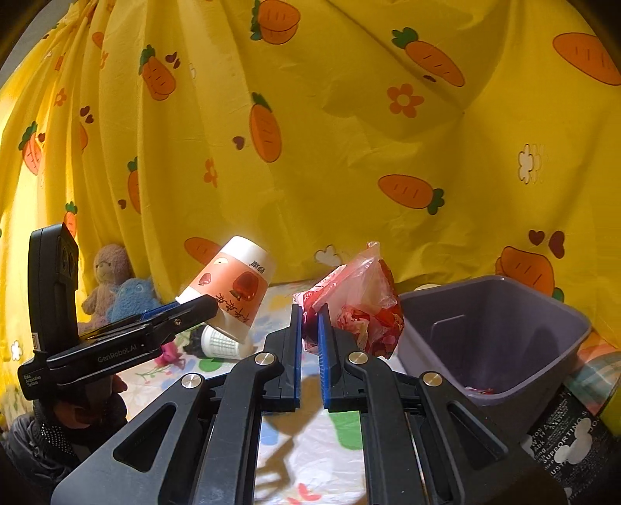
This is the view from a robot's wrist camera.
Find the depth of the grey bin at pixel <504, 333>. In cm, please. No need to be exact. Don't use digits. -> thirty centimetres
For this image, determine the depth of the yellow carrot curtain at pixel <349, 136>. In cm, please. No need to be exact. Don't use digits. -> fifty-two centimetres
Based on this photo, what's the distance between point <287, 293> and the yellow carrot curtain at pixel <349, 136> in cm? No need to be exact. Don't use digits. -> forty-one centimetres
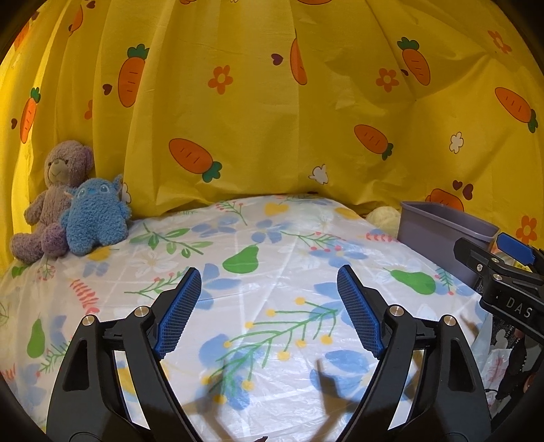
Find the depth of the blue plush toy at pixel <95, 217>. In cm, please. No need to be exact. Don't use digits. -> thirty-five centimetres
For this image, determine the depth of the yellow carrot-print curtain at pixel <272, 101>. In cm, please. No need to be exact. Don't use digits. -> forty-three centimetres
Based on this photo, what's the distance between the blue plush toy at pixel <95, 217> and the yellow carrot-print curtain at pixel <272, 101> in cm? No need to be exact. Don't use digits. -> forty-nine centimetres
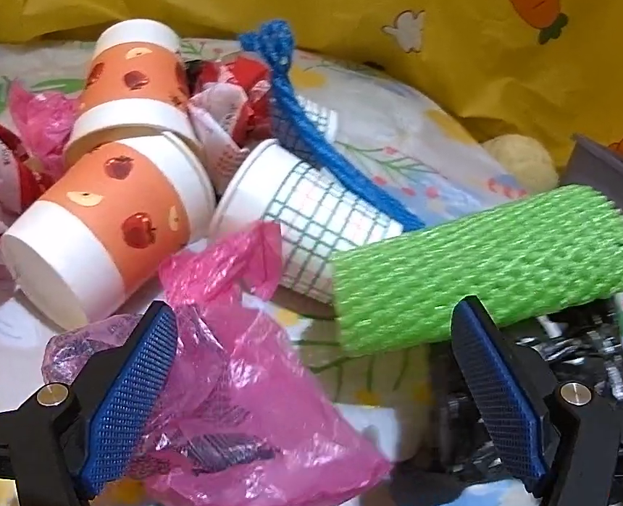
Find the depth of the pink plastic bag at pixel <248, 407>. In cm, please. No need to be exact. Don't use digits. -> twelve centimetres
For this image, determine the depth of the green-checked cup at pixel <314, 212>. In cm, please. No need to be exact. Don't use digits. -> nineteen centimetres
Based on this photo, what's the distance between the green-checked cup at pixel <314, 212> and the pink plastic bag at pixel <248, 407> in cm? No need to be exact. Don't use digits. -> ten centimetres
